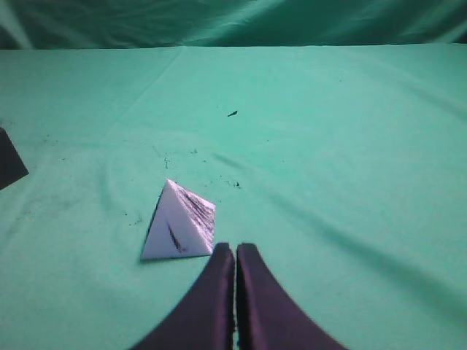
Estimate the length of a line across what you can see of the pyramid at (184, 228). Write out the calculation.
Real size ≈ 5.4 cm
Edge pixels: (152, 218), (214, 238)
Size in pixels = √((214 - 152)² + (238 - 218)²) = 65 px
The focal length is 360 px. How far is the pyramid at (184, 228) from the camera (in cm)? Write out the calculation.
Distance from the camera = focal length · real size / size in pixels = 360 · 5.4 / 65 = 29.9 cm
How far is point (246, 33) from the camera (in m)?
0.680
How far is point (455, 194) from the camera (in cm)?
30.5
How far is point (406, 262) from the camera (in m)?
0.259
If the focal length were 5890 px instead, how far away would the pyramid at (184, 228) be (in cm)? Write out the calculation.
Distance from the camera = focal length · real size / size in pixels = 5890 · 5.4 / 65 = 489.3 cm
